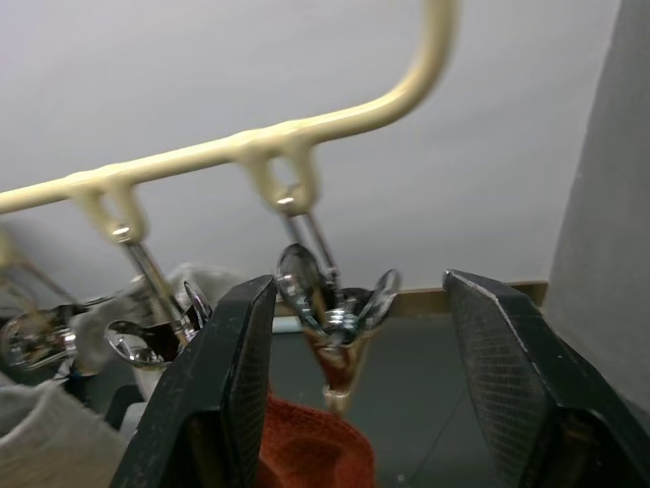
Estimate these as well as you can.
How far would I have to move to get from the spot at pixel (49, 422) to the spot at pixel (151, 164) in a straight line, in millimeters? Somewhere around 129 mm.
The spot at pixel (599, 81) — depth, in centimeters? That's 71.4 cm.
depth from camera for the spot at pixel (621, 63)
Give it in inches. The camera is 25.9 in from the spot at pixel (621, 63).
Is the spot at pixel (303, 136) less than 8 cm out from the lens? no
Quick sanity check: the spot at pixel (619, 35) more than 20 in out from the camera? yes
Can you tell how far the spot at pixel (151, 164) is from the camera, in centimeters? Maybe 14.5 cm.
